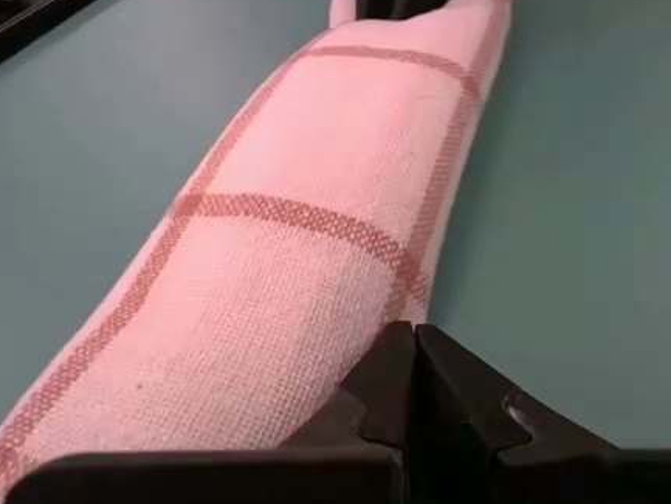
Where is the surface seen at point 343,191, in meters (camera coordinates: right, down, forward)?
(0.002, -0.015, 0.126)

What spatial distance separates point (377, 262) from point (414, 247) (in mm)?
11

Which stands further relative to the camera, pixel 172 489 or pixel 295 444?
pixel 295 444

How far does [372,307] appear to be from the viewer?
111mm

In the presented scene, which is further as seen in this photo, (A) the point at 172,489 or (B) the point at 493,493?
(B) the point at 493,493

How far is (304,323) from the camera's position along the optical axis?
4.25 inches

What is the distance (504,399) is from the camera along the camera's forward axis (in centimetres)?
6.9

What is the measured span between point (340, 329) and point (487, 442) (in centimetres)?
5.2

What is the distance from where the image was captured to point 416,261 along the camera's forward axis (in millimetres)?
119

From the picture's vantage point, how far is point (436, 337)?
0.096m

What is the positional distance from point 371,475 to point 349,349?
0.072 metres

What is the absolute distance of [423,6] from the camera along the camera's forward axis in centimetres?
17.1

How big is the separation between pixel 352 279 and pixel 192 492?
3.09 inches

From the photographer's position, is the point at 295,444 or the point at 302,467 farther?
the point at 295,444

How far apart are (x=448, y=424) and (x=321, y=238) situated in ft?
0.187

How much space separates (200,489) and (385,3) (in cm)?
17.1

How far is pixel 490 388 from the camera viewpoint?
0.073m

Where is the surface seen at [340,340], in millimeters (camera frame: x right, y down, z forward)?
(1, 19, 107)

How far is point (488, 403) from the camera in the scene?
0.068 metres

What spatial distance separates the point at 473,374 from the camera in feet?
0.257

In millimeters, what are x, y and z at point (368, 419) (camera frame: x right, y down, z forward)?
(4, 22, 65)
